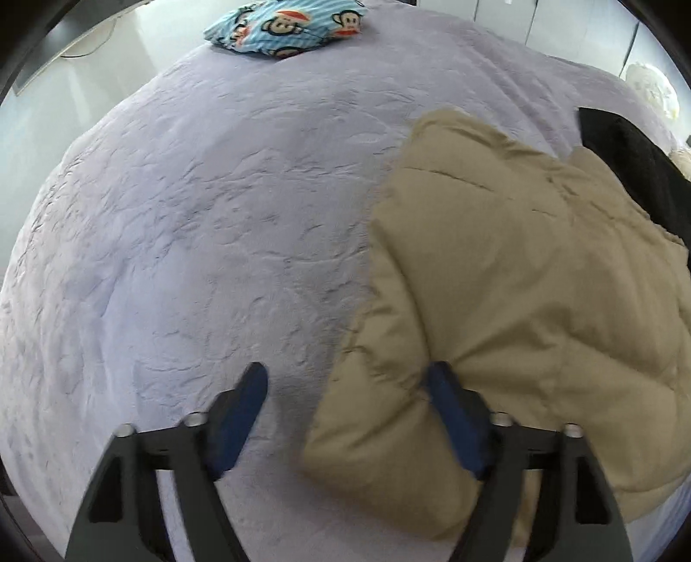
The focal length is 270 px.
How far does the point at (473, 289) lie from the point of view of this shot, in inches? Around 4.4 inches.
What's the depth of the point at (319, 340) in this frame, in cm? Around 13.5 centimetres.
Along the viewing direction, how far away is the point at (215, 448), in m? Around 0.061 metres.
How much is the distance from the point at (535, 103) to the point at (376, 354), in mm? Around 488 millimetres.
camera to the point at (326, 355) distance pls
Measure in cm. Around 13.2 centimetres.
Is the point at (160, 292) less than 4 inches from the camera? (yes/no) No.
